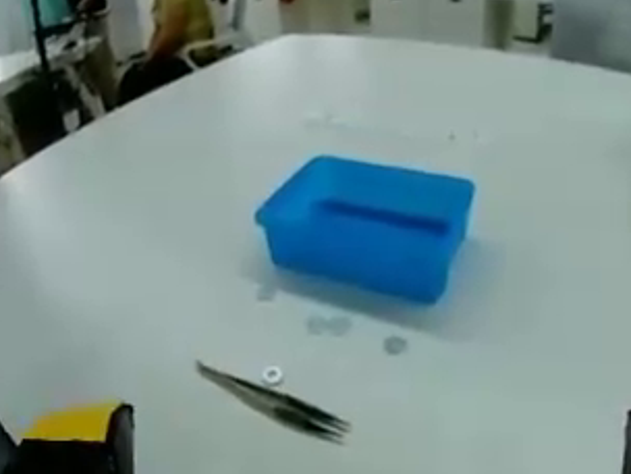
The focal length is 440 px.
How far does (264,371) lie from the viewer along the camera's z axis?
1.010 feet

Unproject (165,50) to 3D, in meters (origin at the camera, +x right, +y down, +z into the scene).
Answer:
(-0.761, -0.880, 1.934)

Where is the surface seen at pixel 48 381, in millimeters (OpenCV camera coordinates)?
(-225, 123, 306)

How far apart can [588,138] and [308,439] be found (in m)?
0.569

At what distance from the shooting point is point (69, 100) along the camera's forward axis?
2.122m

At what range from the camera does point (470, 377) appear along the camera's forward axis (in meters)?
0.282

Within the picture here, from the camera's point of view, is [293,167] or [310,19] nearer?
[293,167]

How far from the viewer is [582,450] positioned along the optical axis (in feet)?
0.716

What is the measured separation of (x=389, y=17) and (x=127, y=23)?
3138mm

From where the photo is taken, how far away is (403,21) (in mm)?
2586

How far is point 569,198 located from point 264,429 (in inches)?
15.51

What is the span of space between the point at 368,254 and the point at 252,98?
0.534m

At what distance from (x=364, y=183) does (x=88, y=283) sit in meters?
0.298

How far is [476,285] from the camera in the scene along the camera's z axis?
0.352 meters

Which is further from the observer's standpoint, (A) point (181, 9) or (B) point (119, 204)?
(A) point (181, 9)

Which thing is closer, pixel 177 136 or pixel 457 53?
pixel 177 136

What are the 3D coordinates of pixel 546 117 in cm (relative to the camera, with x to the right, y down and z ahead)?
(36.8, -18.8, 61.7)

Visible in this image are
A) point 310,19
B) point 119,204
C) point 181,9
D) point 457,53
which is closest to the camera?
point 119,204

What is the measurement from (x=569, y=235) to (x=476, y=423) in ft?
0.762

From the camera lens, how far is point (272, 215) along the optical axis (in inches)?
15.63

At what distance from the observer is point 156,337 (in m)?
0.341

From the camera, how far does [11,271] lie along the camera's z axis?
42.7 centimetres

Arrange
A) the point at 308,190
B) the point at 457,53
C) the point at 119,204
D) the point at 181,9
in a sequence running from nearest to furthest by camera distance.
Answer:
the point at 308,190 → the point at 119,204 → the point at 457,53 → the point at 181,9
